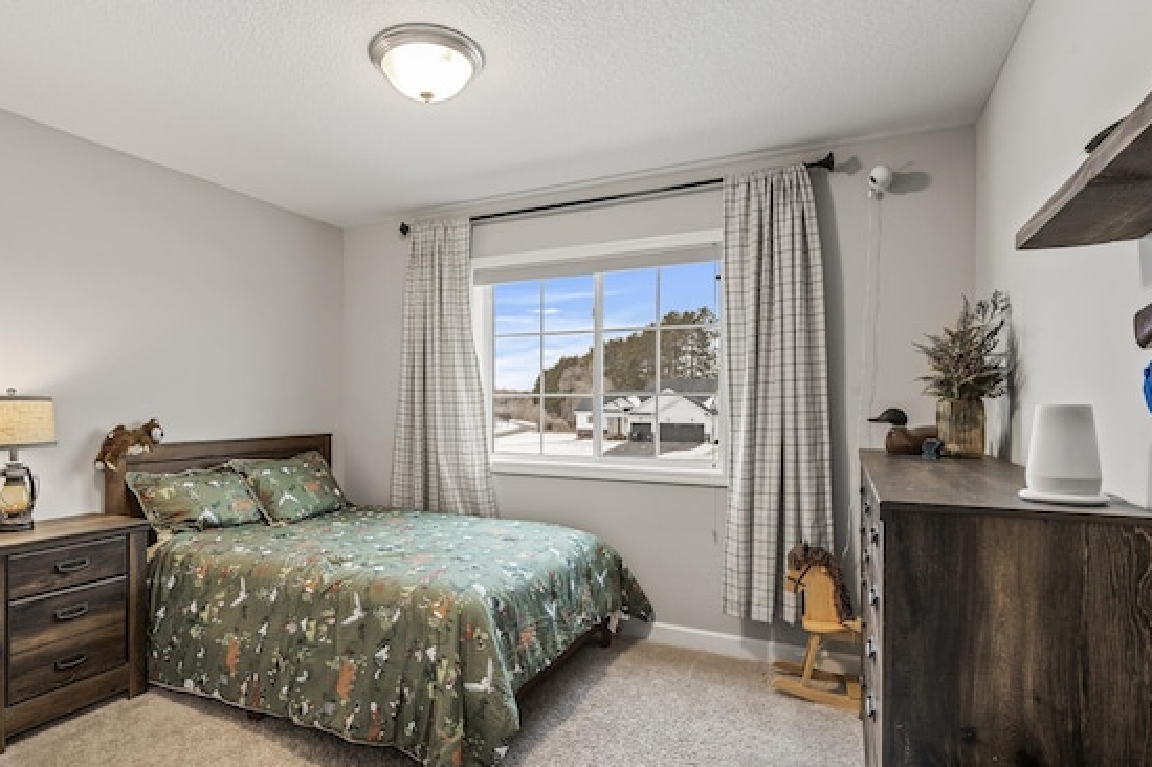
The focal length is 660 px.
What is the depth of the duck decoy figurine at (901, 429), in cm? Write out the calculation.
Opposite edges: (868, 418), (925, 446)
Real span ~ 22.7 cm
Span in the image = sqrt((925 - 868)**2 + (446 - 418)**2) = 64 px
Depth = focal length * real span / span in the image = 660 * 22.7 / 64 = 234.1 cm
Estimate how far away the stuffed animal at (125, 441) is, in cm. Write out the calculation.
Opposite edges: (94, 462), (159, 422)
Real span ~ 37.6 cm
Span in the image = sqrt((159 - 94)**2 + (462 - 422)**2) = 76 px
Depth = focal length * real span / span in the image = 660 * 37.6 / 76 = 326.5 cm
